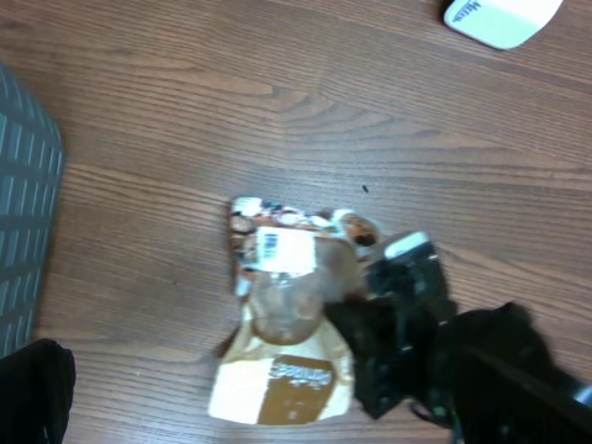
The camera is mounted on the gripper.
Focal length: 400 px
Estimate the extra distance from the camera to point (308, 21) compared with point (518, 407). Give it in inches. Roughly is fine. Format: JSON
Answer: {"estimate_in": 13}
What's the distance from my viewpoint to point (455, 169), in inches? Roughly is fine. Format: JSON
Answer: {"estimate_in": 18}
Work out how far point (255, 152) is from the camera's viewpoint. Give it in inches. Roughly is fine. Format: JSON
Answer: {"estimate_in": 16}
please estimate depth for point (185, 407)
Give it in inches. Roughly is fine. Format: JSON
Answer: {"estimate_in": 15}
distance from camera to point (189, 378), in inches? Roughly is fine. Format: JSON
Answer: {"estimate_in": 15}
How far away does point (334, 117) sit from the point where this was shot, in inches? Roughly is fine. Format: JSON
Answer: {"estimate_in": 17}
